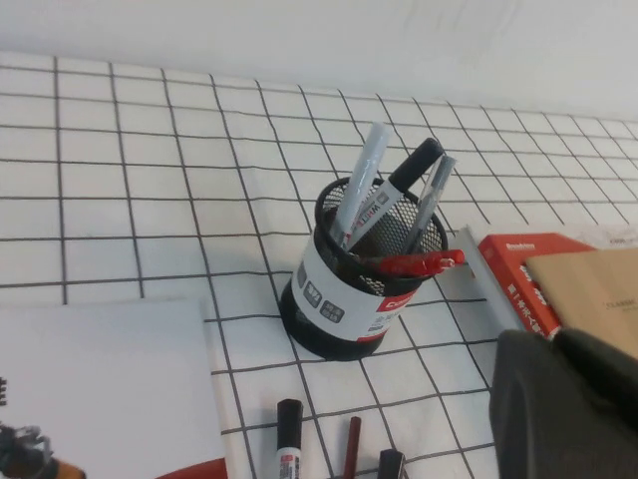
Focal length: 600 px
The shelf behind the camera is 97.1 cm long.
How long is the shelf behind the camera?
97.1 cm
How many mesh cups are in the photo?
One
what is distance of pixel (x=456, y=406) to the camera
42.8 cm
camera to pixel (x=278, y=238) distance pls
49.2 cm
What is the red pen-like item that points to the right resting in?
It is resting in the black mesh cup.
What's farther from the viewpoint: pixel (x=190, y=31) or the black-capped marker near (x=414, y=165)?
pixel (x=190, y=31)
From this vantage point, how far off is the red pen near (x=419, y=261)?
36.5 cm
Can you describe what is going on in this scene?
A black mesh cup with a white label stands on a white surface marked with a dark grid, and it holds several pens or markers. More pens or markers lie on the surface in front of it, beside a plain white rectangular area. On the right are a red item and a tan item, with a dark, blurry shape close to the camera.
